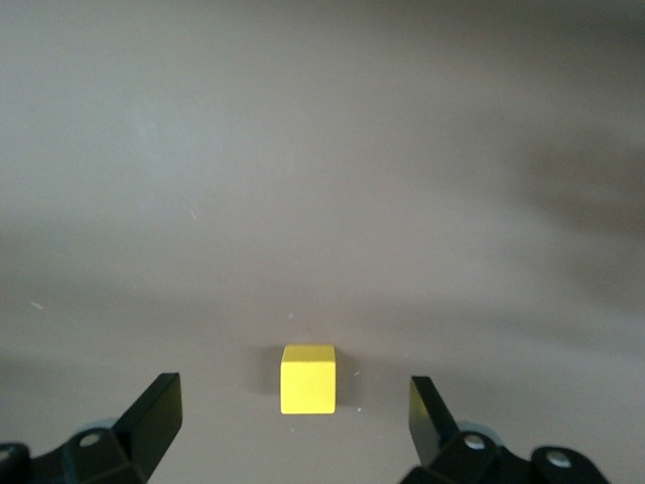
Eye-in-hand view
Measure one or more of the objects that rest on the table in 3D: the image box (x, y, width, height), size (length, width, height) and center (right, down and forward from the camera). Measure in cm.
1. yellow cube: [280, 345, 56, 69], [5.1, 4.8, 4.9], [-1.3, 12.7, 37.2] cm

